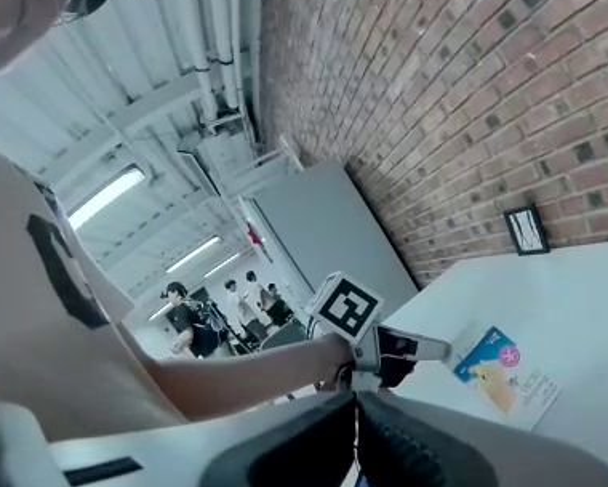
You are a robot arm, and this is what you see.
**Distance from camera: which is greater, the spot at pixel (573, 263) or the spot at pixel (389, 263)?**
the spot at pixel (389, 263)

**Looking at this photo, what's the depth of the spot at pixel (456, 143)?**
about 0.67 m

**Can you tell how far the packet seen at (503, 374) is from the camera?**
about 0.21 m

